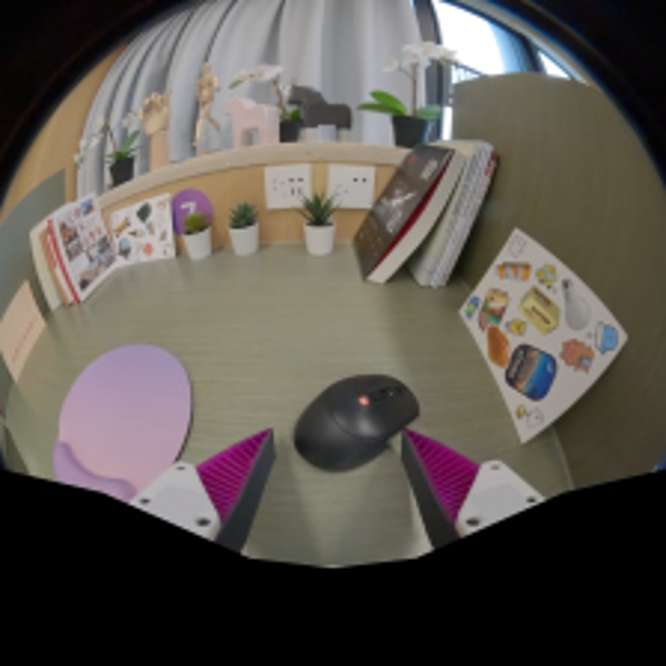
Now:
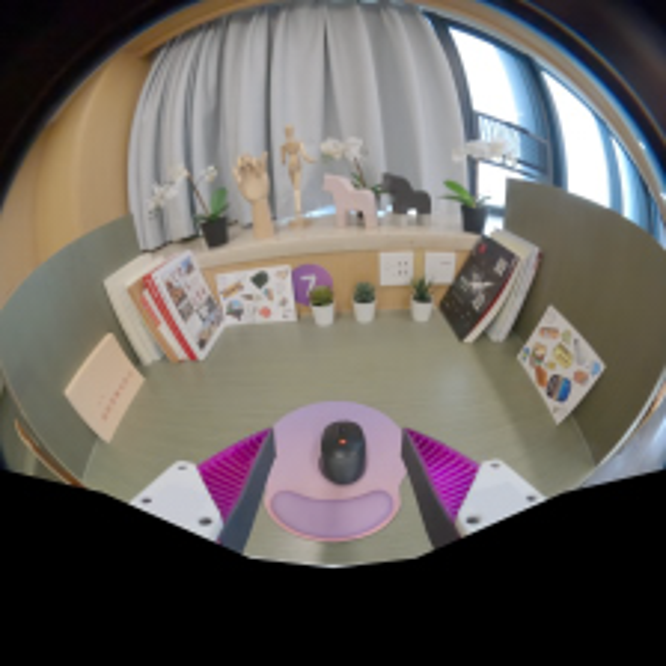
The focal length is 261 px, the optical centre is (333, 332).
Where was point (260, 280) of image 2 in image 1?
[144, 214]
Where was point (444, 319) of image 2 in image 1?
[354, 254]
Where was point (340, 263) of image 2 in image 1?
[220, 184]
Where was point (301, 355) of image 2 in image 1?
[153, 291]
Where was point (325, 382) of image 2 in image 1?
[153, 321]
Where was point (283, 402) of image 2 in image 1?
[107, 343]
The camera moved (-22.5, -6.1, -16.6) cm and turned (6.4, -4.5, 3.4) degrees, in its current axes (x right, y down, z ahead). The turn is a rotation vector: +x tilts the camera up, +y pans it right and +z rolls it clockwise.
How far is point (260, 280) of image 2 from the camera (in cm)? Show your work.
Match in image 1: (144, 214)
Lens distortion: too large to triangulate
Depth by eye ≈ 65.7 cm
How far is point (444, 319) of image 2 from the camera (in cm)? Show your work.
Match in image 1: (354, 254)
Lens distortion: too large to triangulate
Depth by eye ≈ 65.2 cm
